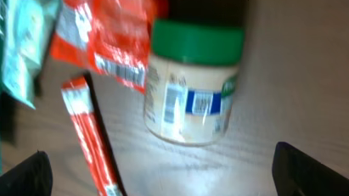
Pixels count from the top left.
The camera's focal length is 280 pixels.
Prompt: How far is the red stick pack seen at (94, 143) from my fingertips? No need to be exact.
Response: Distance is 20 cm.

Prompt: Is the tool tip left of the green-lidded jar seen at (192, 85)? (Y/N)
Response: Y

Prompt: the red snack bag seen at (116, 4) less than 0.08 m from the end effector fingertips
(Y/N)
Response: N

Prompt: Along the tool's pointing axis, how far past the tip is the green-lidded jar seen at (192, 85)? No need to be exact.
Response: 9 cm more.

